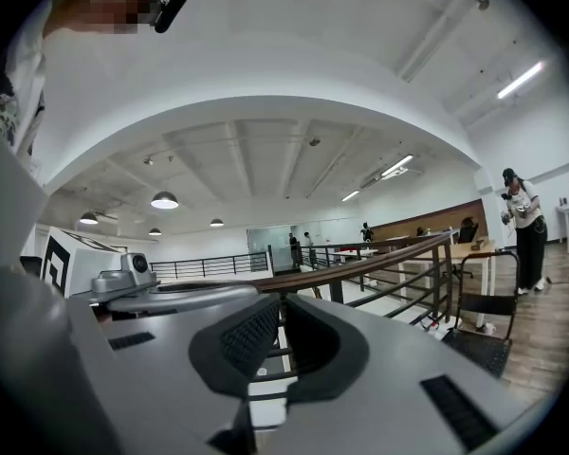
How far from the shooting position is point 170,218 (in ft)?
19.185

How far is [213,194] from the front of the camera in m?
5.303

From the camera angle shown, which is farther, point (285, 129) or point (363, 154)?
point (363, 154)

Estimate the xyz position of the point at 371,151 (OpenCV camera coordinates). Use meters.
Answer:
(2.539, -2.214, 3.509)

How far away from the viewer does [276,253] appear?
6.712 m

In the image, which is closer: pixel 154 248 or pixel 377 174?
pixel 377 174

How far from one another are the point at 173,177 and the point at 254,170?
267.1 cm

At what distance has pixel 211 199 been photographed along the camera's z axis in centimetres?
573.9

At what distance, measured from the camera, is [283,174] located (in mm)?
5019

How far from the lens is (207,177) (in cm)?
435.8

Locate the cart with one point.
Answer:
(479, 349)

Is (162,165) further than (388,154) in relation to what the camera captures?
No

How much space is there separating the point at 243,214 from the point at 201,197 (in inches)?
79.03

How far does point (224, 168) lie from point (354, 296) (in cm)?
482.8

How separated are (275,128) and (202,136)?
169.8 cm

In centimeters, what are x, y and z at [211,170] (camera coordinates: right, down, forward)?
(-230.0, -181.9, 405.5)

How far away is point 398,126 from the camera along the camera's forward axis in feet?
3.514

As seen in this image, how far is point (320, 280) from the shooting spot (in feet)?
2.303
